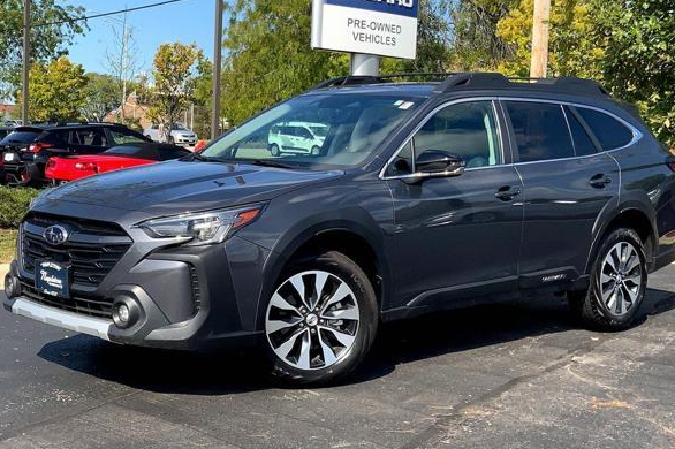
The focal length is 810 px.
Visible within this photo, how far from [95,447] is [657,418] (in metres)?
2.97

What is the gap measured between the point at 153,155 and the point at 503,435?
420 inches

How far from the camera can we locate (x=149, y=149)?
1406 cm

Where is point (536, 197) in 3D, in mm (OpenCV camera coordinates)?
(1404, -191, 5721)

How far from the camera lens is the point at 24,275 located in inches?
193

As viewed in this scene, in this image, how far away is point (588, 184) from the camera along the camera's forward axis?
6.11 m

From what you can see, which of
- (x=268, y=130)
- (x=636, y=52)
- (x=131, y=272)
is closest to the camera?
(x=131, y=272)

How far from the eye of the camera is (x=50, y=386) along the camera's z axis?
490cm

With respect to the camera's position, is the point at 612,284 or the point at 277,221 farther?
the point at 612,284

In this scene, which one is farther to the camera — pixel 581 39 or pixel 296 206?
pixel 581 39

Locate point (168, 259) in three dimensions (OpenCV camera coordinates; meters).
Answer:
(-0.88, 0.18, 4.24)

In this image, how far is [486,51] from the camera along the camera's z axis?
1174 inches

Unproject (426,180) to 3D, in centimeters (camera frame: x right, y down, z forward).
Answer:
(57, -28, 515)

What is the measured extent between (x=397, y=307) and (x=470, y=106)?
1.56 meters

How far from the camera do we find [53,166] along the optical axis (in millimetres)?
13516

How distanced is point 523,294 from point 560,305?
1.91m

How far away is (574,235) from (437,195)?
1.44 m

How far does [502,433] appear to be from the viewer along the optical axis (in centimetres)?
414

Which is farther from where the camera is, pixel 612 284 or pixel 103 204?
pixel 612 284

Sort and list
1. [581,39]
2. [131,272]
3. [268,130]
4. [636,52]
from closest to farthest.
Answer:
[131,272]
[268,130]
[636,52]
[581,39]

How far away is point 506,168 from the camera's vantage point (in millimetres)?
5641

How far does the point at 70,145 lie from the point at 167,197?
14.4m

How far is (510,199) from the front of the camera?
556cm
